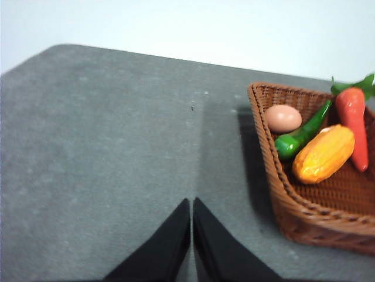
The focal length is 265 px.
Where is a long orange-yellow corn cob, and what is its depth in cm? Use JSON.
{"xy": [323, 154], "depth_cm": 30.9}
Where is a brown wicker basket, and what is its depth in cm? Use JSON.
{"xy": [305, 220], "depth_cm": 21.2}
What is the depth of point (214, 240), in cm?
8.4
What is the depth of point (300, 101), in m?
0.452
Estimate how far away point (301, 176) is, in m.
0.294
